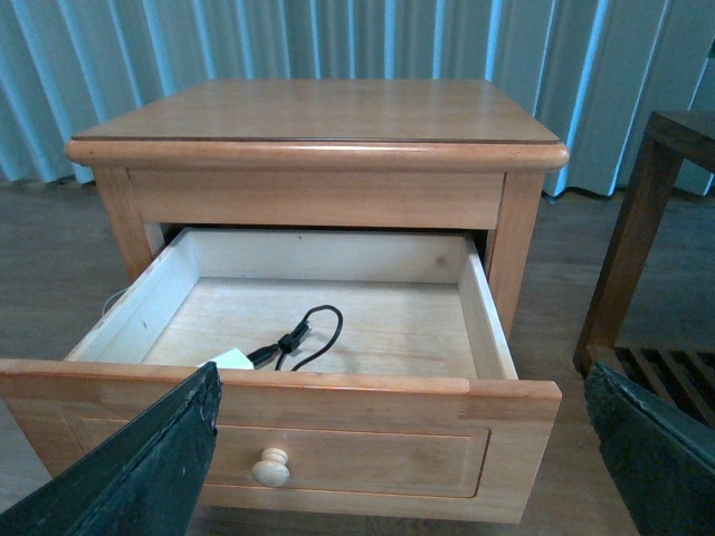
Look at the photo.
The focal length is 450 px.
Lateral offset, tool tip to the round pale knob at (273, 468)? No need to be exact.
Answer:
That's 7 cm left.
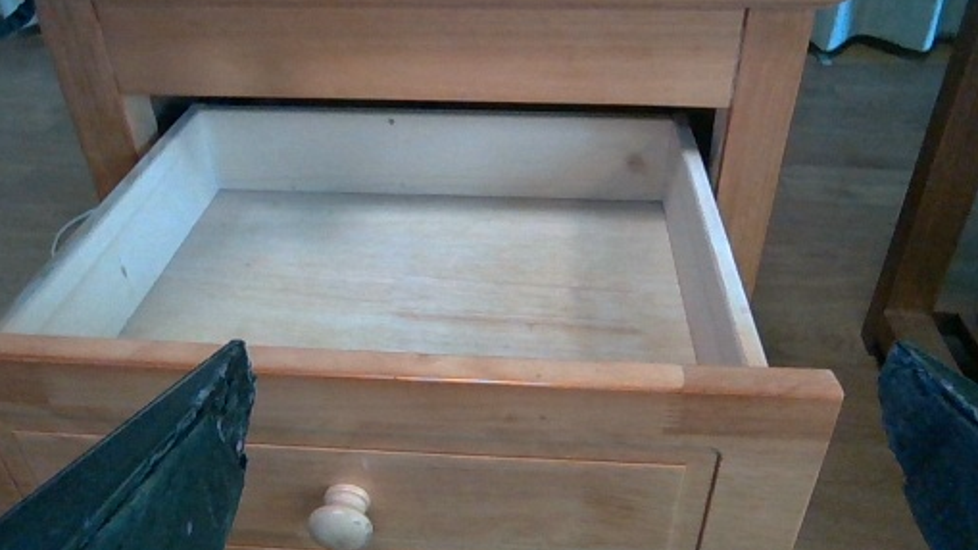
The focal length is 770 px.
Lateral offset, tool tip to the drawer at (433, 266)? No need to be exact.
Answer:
That's 5 cm left.
